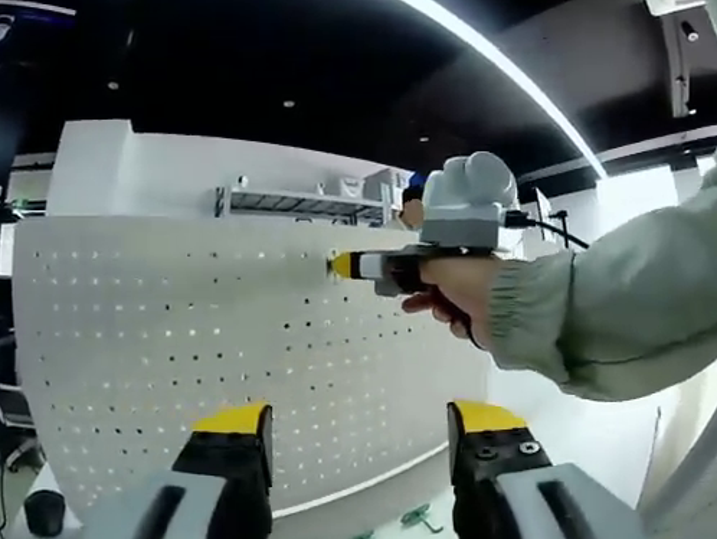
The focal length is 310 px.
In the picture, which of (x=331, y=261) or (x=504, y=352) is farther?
(x=331, y=261)

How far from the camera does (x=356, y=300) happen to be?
1.229 feet

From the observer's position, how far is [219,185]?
8.364 ft

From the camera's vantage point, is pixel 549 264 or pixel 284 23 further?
pixel 284 23

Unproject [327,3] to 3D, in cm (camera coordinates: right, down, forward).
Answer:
(-20.6, -177.8, 145.8)

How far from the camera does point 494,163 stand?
0.199 meters

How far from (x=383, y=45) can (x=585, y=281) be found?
98.09 inches

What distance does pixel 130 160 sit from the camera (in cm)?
206.3

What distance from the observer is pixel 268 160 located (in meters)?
2.823

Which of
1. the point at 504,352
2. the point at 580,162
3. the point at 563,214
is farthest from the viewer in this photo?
the point at 580,162

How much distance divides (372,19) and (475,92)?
1.393 m

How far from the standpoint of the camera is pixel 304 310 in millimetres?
335

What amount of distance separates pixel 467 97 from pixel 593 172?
3.319m

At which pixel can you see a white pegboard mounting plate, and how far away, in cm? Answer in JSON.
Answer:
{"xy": [236, 372], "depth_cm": 28.7}

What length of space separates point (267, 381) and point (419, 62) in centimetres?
267.6

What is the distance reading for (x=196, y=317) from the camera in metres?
0.269

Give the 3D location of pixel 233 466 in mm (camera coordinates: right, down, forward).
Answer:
(-33, 52, 64)

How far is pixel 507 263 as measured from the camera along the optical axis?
192mm
